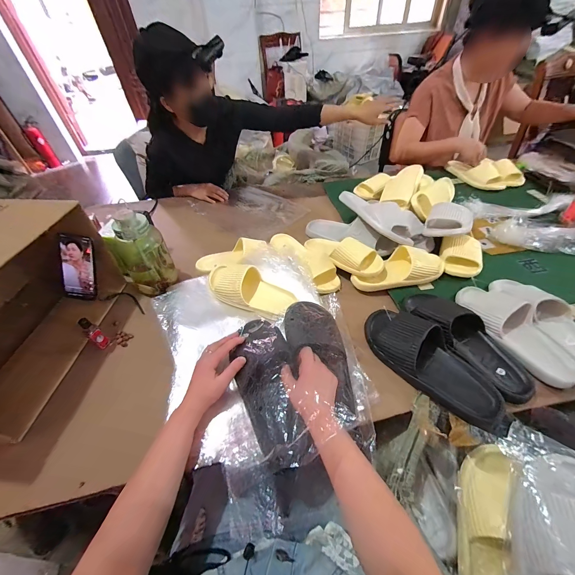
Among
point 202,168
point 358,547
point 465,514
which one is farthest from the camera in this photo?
point 202,168

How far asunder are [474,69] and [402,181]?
62.6 cm

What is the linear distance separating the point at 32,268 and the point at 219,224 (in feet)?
1.986

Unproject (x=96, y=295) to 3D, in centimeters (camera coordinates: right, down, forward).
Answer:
(-48.3, 2.1, 67.7)

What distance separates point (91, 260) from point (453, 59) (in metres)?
1.440

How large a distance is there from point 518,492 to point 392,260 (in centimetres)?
48.6

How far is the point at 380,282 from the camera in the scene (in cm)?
69.5

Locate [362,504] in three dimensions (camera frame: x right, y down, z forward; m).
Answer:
(0.103, 0.298, 0.368)

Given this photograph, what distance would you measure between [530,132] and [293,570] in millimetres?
2303

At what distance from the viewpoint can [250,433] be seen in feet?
1.541

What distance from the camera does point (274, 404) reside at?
41.6 centimetres

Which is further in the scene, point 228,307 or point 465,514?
point 228,307

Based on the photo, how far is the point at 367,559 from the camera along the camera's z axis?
33.9 cm

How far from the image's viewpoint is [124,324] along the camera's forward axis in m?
0.673

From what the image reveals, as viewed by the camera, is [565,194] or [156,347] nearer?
[156,347]

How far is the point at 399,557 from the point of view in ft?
1.070

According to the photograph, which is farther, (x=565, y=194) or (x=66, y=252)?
(x=565, y=194)

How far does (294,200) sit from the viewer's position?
3.376ft

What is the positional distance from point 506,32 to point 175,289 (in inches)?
54.68

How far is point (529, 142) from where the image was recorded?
1.613 metres

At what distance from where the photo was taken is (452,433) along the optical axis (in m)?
0.473

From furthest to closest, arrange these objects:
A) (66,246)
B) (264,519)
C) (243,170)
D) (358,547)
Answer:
(243,170)
(66,246)
(264,519)
(358,547)

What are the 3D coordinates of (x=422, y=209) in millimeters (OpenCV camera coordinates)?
(426, -246, 844)
